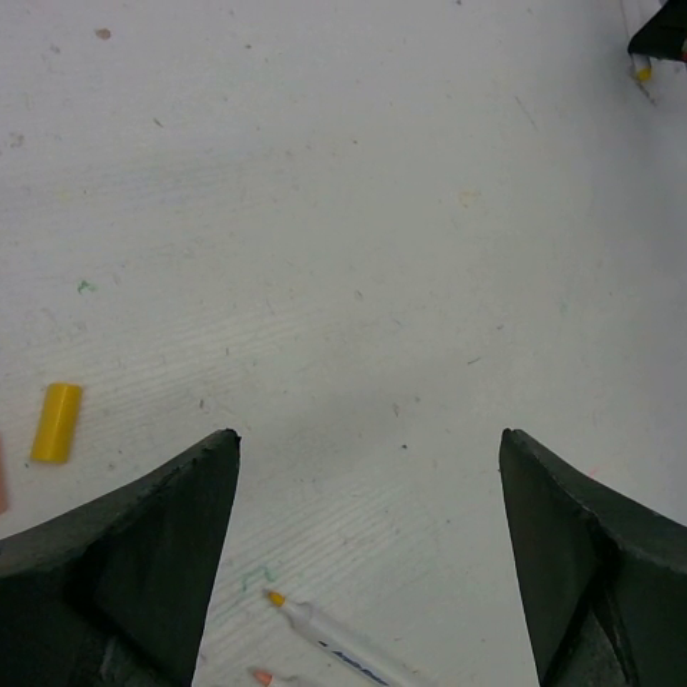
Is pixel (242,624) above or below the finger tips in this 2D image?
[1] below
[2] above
[1] below
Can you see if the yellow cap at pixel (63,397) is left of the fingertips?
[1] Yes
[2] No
[1] Yes
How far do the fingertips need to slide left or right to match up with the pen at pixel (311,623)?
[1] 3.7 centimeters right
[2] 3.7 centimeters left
[2] 3.7 centimeters left
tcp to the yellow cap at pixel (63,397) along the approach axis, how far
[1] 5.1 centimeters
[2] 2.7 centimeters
[1] 5.1 centimeters
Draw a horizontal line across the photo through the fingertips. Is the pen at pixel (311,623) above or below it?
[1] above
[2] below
[2] below
